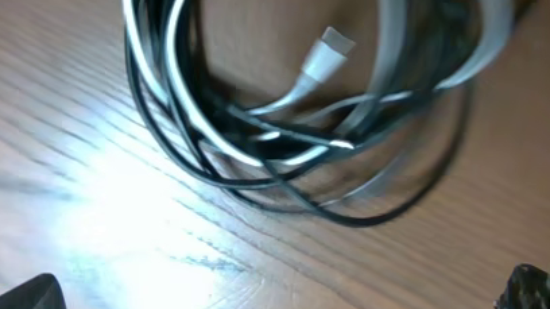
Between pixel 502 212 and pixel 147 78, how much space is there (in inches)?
7.19

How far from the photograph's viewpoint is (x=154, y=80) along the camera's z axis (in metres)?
0.20

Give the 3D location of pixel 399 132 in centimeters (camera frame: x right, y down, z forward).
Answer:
(5.9, -1.0, 20.7)

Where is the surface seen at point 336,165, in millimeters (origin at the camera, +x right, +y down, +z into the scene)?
(30, 5, 213)

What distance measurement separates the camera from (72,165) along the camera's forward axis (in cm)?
21.8

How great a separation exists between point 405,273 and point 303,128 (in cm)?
9.3

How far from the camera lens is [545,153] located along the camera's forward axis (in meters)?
0.21

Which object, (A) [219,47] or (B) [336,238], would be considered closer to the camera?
(A) [219,47]

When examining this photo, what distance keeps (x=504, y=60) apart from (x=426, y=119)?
43 mm

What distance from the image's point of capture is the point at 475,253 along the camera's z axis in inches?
8.70

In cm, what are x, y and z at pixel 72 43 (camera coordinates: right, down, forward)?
(-9.5, -5.2, 20.3)

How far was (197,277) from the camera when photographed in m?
0.23

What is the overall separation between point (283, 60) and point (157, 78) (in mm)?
59

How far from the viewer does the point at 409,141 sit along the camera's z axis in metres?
0.21

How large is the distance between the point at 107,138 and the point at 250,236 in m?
0.09

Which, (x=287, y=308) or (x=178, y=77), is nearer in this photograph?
(x=178, y=77)

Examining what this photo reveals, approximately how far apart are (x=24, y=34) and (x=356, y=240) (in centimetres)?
18.8

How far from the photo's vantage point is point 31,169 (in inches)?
8.64

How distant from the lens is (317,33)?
0.20 meters

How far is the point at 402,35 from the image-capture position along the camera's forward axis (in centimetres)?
19.6
